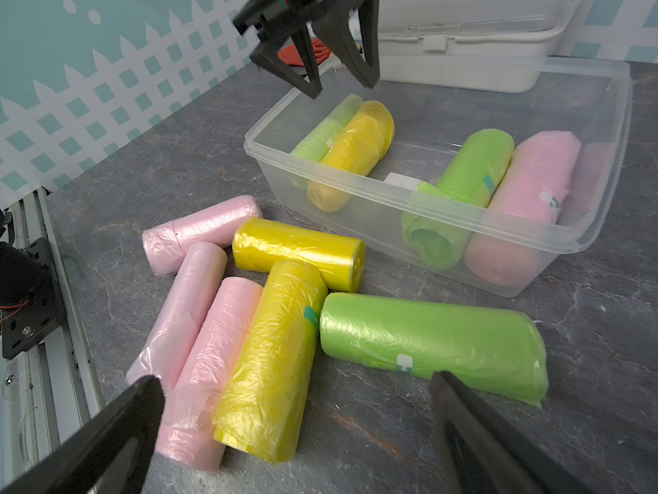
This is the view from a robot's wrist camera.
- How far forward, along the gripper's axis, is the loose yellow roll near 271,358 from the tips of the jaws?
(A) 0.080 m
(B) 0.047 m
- (A)
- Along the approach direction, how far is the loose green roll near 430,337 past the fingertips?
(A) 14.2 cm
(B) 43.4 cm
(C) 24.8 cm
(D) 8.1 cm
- (D)
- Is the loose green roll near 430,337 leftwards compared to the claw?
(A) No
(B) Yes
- (A)
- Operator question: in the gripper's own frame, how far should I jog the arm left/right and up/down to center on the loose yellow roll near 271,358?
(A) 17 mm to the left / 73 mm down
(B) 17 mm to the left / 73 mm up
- (A)
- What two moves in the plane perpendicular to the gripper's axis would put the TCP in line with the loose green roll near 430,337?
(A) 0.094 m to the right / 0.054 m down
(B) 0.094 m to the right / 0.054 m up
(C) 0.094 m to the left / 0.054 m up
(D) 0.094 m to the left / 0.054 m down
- (A)
